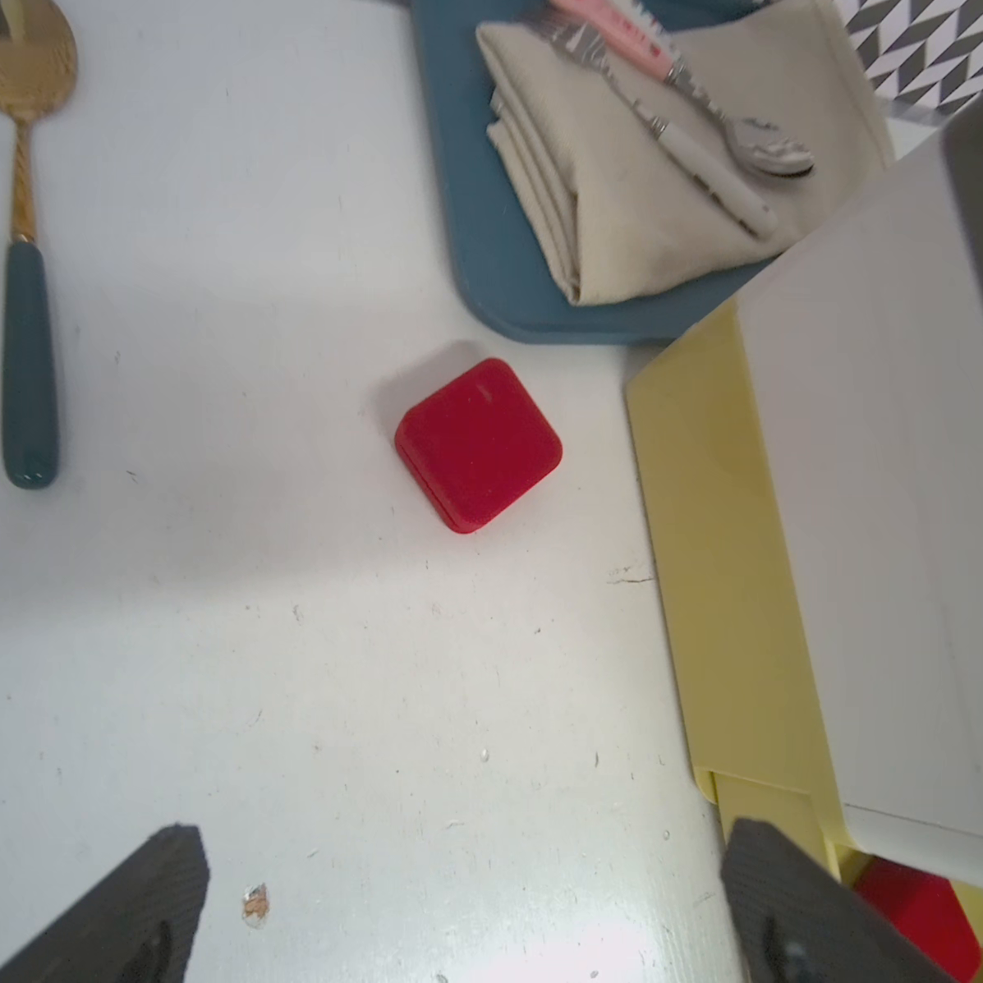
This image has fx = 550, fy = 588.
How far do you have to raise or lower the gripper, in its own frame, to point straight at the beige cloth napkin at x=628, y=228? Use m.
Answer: Go 0.086 m up.
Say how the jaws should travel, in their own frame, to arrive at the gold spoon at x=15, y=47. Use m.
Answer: Go 0.171 m to the left, 0.148 m up and 0.222 m forward.
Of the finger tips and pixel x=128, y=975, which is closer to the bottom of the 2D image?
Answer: Pixel x=128, y=975 is nearer the bottom of the 2D image than the finger tips.
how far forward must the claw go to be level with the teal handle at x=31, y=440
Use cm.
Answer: Around 12.6 cm forward.
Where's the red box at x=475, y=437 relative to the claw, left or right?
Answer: Right, no doubt.
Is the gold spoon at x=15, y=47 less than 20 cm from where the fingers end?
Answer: no
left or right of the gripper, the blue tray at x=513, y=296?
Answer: Right, that's it.
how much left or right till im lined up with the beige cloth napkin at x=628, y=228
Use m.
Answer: Estimate: 0.100 m to the right.
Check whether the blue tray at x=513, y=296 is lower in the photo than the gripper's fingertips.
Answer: No.
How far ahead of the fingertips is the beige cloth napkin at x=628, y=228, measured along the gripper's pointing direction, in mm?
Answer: Estimated 252 mm.
